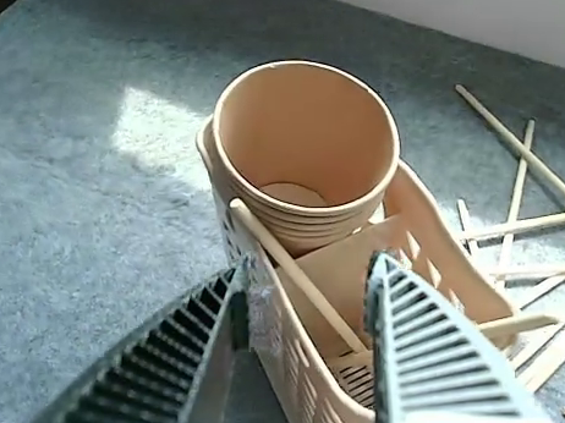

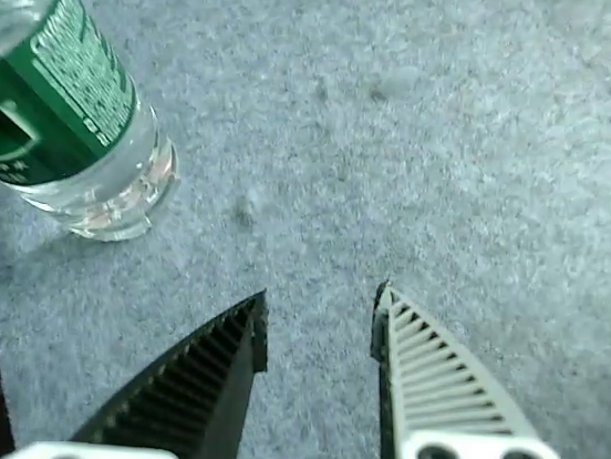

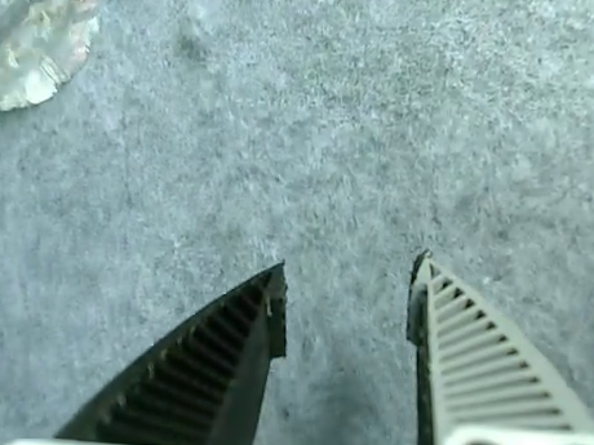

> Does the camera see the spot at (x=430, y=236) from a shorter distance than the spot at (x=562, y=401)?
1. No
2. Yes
1
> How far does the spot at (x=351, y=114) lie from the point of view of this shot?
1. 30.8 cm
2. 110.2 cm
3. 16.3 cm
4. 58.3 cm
3
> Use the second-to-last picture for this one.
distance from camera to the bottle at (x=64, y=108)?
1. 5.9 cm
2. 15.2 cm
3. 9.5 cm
2
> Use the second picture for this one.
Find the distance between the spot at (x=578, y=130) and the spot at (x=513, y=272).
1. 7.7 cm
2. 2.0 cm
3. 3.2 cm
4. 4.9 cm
1
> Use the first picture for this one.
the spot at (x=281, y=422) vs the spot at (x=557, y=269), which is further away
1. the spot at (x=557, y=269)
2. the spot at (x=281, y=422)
1
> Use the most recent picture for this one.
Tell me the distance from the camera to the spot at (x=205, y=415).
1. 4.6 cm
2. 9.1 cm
2
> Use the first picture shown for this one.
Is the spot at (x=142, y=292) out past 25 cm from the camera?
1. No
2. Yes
2
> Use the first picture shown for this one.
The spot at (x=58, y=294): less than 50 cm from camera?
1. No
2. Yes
2
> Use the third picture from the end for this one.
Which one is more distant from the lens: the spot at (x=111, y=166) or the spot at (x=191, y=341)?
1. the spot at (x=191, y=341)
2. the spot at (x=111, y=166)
2
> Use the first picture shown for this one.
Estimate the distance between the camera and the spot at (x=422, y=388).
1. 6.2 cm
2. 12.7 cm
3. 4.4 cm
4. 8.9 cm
4
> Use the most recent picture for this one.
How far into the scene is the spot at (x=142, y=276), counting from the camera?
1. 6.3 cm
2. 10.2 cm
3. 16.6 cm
3
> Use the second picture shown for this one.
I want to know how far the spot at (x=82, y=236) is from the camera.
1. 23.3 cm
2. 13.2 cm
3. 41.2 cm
1
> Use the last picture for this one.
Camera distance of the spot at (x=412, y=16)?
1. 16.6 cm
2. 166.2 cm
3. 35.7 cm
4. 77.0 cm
1
